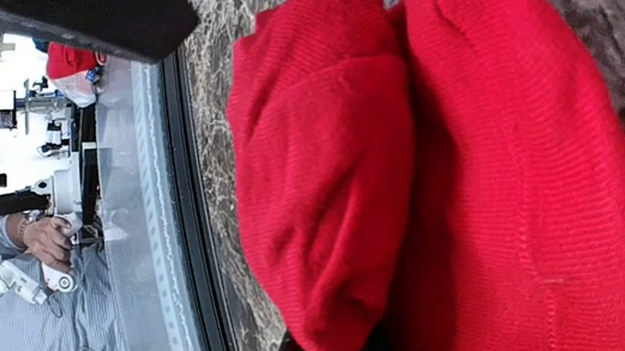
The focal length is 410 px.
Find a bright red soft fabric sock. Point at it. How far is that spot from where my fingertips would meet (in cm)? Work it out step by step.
Where the fingertips would meet: pixel (337, 339), depth ≈ 8.1 cm
Bright red soft fabric sock: pixel (318, 113), depth ≈ 6.3 cm
Forward = object depth − fingertip depth = 6.3 − 8.1 = -1.8 cm
Right of the fingertips ≈ -0.3 cm
Down from the fingertips ≈ -4.2 cm
Distance = √(forward² + right² + down²) = √((-1.8)² + (-0.3)² + (-4.2)²) = 4.6 cm
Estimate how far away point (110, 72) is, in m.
0.448
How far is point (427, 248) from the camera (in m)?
0.071
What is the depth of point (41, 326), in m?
0.750
